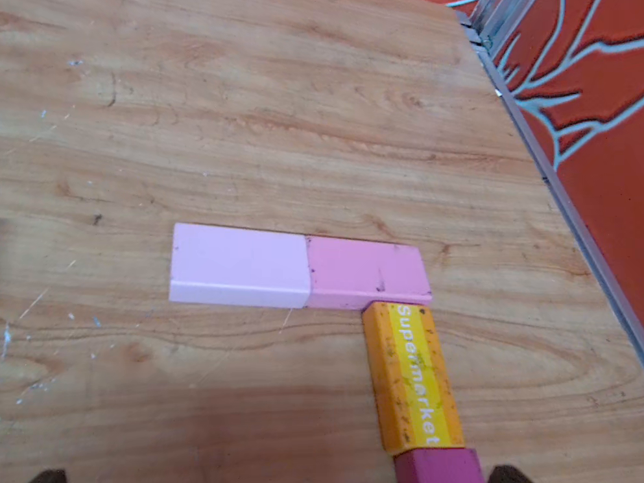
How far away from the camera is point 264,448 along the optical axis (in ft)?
0.531

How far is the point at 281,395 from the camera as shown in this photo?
176mm

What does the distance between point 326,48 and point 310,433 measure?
272 mm

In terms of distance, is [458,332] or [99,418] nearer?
[99,418]

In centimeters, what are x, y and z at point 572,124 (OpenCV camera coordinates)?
(20.6, -9.0, 38.7)

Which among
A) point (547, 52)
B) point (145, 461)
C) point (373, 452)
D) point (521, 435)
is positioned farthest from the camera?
point (547, 52)

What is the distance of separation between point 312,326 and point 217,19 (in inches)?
9.30

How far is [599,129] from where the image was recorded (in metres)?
0.365

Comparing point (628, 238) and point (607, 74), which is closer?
point (628, 238)

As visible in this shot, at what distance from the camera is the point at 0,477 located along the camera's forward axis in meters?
0.130

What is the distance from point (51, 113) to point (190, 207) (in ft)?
0.295

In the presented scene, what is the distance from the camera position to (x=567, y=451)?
0.684ft

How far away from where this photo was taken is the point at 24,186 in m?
0.189

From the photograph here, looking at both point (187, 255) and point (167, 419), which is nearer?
point (167, 419)

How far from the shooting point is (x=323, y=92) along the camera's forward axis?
30.7 centimetres

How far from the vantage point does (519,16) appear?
45.1cm

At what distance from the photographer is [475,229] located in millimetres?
276

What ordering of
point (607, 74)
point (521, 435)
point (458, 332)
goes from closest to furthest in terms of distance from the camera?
point (521, 435) → point (458, 332) → point (607, 74)

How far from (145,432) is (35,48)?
21.8 centimetres

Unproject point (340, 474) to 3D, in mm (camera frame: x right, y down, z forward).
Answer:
(6, 82, 166)

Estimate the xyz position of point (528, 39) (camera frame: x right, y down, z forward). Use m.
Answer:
(0.194, -0.179, 0.438)

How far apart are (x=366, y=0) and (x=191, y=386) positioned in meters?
0.375
